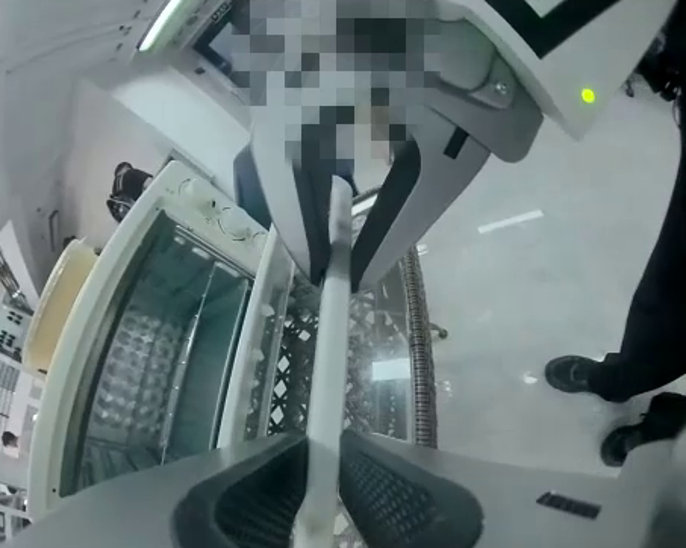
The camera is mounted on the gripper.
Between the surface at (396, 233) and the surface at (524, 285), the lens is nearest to the surface at (396, 233).
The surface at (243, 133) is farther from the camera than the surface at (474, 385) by 2540 mm.
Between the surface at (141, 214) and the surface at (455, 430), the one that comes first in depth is the surface at (141, 214).
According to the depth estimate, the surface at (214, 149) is 2656 mm from the camera.
